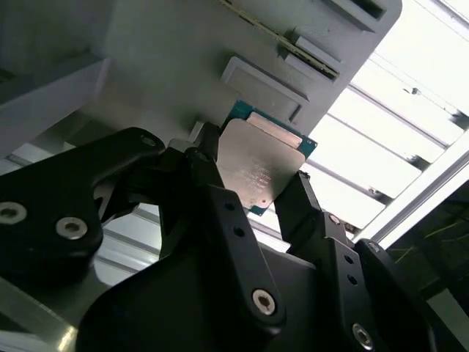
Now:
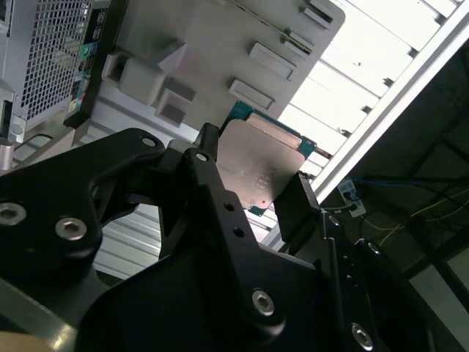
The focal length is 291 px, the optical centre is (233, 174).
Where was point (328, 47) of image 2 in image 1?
[367, 61]
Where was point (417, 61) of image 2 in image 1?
out of view
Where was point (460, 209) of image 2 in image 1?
out of view
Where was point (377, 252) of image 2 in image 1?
on the gripper
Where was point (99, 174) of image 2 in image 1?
on the gripper
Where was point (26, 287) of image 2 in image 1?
on the gripper
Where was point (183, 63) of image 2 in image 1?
[108, 92]
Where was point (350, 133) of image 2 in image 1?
[391, 198]
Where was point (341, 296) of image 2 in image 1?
on the gripper
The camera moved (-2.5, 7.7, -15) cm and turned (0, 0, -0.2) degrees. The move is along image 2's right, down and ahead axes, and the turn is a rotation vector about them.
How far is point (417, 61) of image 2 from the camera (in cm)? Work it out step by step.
Same point in image 1: out of view, so can't triangulate
Depth by eye ≈ 34.4 cm
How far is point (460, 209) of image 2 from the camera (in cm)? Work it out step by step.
Same point in image 1: out of view, so can't triangulate
Depth by eye ≈ 145.5 cm
